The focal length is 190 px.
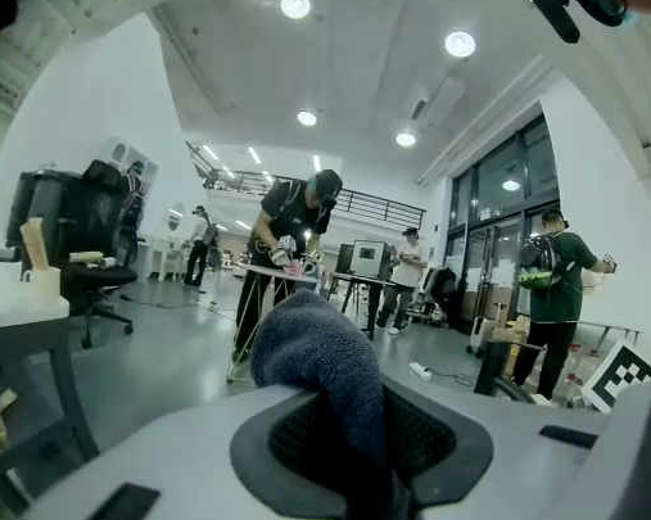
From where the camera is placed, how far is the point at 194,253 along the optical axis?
3.278m

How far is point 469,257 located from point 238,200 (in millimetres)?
6246

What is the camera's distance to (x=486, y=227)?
3.568 metres

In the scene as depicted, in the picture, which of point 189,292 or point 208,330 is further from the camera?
point 189,292

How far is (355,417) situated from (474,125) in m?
5.595

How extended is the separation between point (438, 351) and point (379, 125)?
224.55 inches

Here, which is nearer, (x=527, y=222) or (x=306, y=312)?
(x=306, y=312)

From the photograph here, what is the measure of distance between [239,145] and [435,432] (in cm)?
690.6

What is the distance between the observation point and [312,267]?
1315mm

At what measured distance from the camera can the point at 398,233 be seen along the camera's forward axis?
19.786ft

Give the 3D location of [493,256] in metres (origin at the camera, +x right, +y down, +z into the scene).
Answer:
(3.452, -0.155, 3.161)

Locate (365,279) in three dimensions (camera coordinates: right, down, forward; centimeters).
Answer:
(48.1, 23.2, 232.1)

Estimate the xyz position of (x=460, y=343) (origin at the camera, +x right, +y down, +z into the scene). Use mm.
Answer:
(2134, 1324, 2480)

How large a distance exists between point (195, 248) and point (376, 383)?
397.7 cm

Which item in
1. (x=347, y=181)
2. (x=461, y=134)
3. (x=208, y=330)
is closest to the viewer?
(x=208, y=330)

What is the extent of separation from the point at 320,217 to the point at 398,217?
541.1cm

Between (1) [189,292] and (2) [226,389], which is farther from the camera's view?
(1) [189,292]

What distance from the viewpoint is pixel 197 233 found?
335.2 centimetres

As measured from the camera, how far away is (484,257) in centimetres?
332.4

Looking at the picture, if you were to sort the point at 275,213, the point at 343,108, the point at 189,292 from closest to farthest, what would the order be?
1. the point at 275,213
2. the point at 189,292
3. the point at 343,108

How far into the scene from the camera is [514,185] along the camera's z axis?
2.811 m

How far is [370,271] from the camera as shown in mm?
2378

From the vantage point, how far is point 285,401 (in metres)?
0.070
